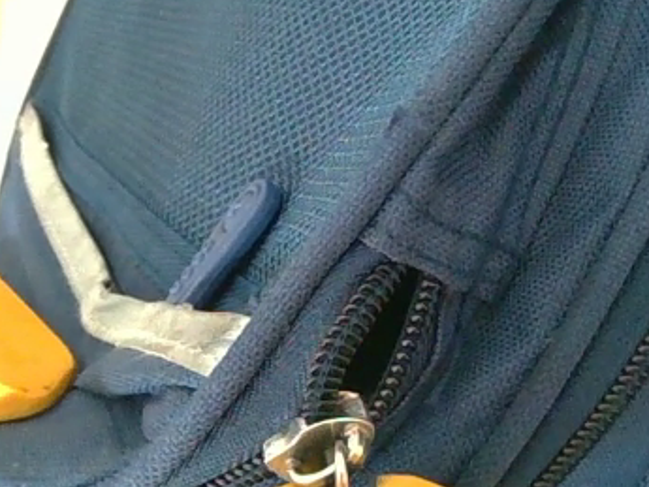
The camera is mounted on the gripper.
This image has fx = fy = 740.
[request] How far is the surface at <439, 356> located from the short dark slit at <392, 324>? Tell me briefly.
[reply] roughly 7 millimeters
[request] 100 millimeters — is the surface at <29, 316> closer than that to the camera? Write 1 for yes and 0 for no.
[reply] 0
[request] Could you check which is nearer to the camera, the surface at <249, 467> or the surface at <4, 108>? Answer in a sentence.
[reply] The surface at <249, 467> is nearer the lens.
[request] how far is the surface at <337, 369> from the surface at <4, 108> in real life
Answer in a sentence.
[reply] My estimate is 577 millimeters.
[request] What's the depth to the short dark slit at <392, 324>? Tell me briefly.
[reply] 89 millimeters or so.
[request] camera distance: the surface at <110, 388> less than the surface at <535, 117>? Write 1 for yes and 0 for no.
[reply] 0
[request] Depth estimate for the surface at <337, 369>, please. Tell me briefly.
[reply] Around 87 millimeters.
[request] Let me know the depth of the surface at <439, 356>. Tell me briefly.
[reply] Estimated at 91 millimeters.
